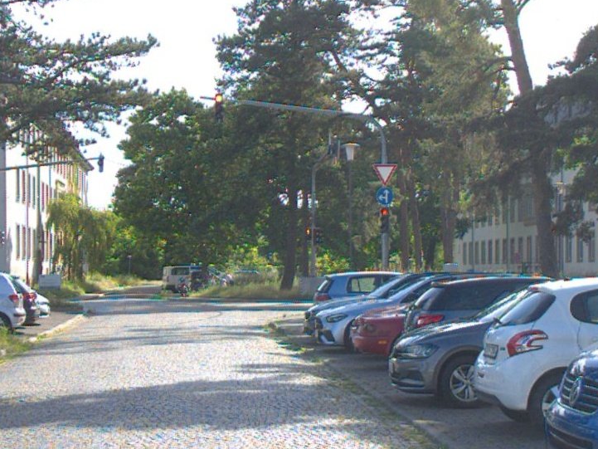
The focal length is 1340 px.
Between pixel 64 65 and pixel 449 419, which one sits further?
pixel 64 65

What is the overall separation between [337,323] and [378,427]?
1193cm

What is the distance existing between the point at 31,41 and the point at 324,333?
28613 mm

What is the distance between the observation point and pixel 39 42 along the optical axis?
53890mm

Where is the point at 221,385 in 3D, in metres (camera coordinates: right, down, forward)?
(-1.07, 2.09, 18.23)

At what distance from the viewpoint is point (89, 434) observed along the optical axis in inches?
489

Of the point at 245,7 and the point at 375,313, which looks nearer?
the point at 375,313

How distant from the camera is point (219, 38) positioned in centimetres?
7533

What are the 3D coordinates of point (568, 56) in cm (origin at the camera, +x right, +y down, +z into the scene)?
(702, -419, 3575)

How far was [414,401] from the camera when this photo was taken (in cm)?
1658

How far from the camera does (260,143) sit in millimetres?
75563

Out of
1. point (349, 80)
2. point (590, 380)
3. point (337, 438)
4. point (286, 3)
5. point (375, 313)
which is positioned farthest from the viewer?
point (286, 3)

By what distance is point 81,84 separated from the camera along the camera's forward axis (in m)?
53.9

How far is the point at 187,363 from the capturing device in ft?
71.6

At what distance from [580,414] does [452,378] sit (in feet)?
25.1

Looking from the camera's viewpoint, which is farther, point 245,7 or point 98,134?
point 245,7

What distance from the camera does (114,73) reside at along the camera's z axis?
53393mm

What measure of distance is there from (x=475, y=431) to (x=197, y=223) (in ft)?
192

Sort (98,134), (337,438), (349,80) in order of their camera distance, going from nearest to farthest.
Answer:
(337,438) < (98,134) < (349,80)

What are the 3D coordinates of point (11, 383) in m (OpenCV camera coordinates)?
(-4.06, 2.14, 18.62)

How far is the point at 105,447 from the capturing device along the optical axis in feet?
37.7

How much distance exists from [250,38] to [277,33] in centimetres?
158

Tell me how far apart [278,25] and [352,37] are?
505 cm
